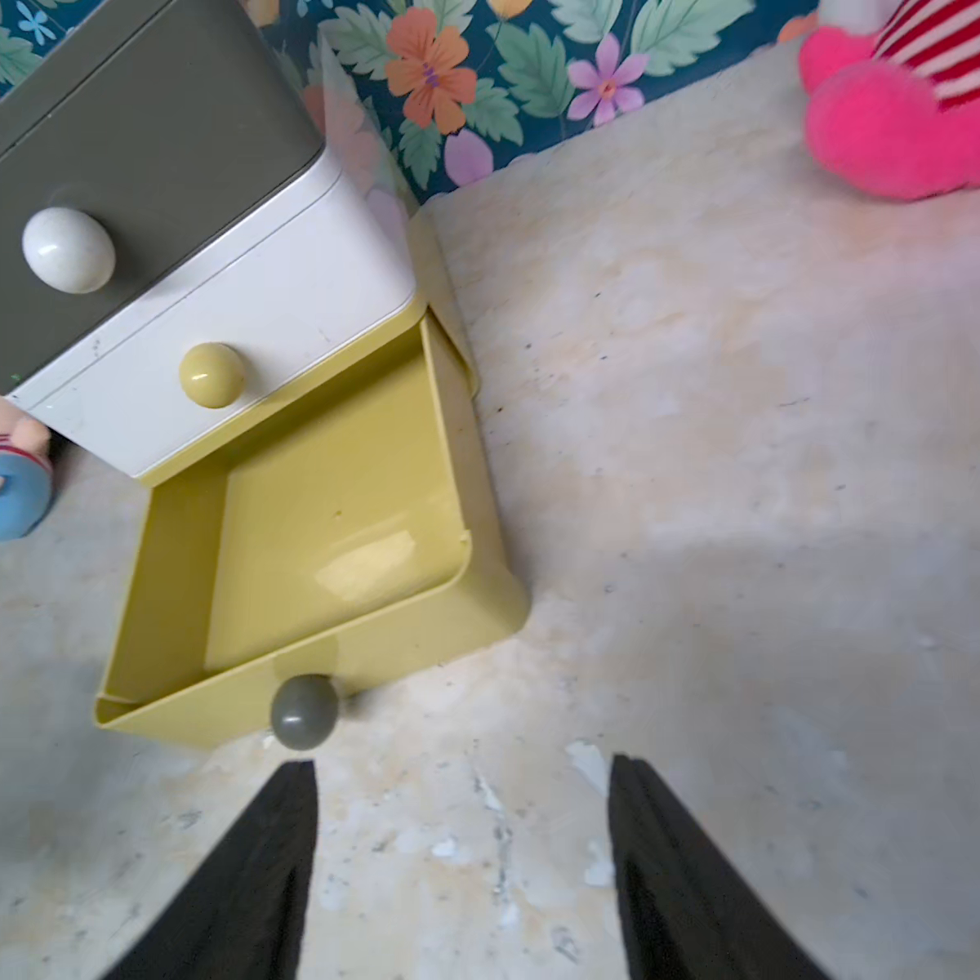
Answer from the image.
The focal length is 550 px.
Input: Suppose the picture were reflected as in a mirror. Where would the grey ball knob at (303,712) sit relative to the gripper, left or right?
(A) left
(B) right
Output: B
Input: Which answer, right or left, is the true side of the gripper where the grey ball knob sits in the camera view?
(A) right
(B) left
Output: B
